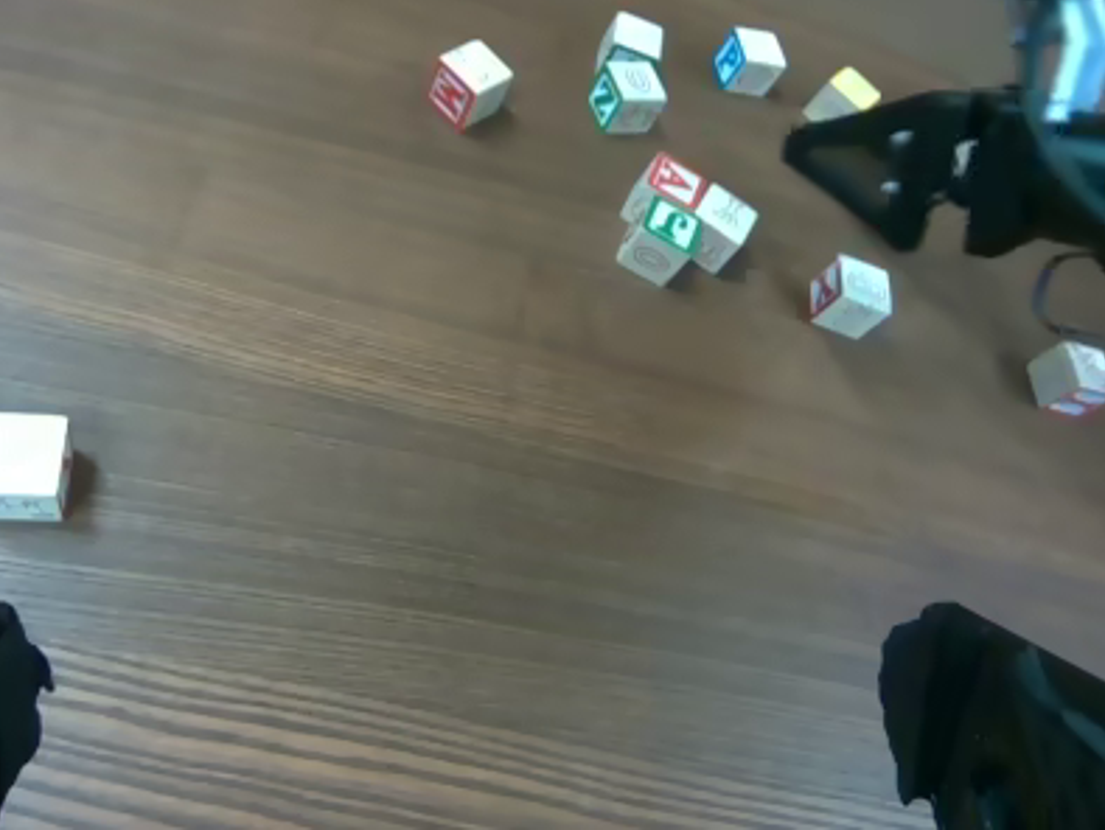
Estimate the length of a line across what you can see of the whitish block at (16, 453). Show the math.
Real span ~ 3.8 cm
Opposite edges: (16, 413), (16, 520)
Apparent span = 520 - 413 = 107 px
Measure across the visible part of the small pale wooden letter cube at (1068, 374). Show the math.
Real span ~ 4.0 cm
Opposite edges: (1054, 345), (1087, 410)
Apparent span = sqrt((1087 - 1054)**2 + (410 - 345)**2) = 73 px
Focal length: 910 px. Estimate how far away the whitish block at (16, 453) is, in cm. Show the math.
Distance = focal length * real span / apparent span = 910 * 3.8 / 107 = 32.3 cm
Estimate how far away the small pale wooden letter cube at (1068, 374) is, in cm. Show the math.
Distance = focal length * real span / apparent span = 910 * 4.0 / 73 = 49.9 cm
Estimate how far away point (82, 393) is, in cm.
35.8
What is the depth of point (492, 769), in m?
0.34
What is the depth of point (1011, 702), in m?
0.08
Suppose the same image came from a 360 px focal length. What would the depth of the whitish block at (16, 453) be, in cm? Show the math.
Distance = focal length * real span / apparent span = 360 * 3.8 / 107 = 12.8 cm
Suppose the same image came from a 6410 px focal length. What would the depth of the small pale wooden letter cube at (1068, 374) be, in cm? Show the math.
Distance = focal length * real span / apparent span = 6410 * 4.0 / 73 = 351.2 cm
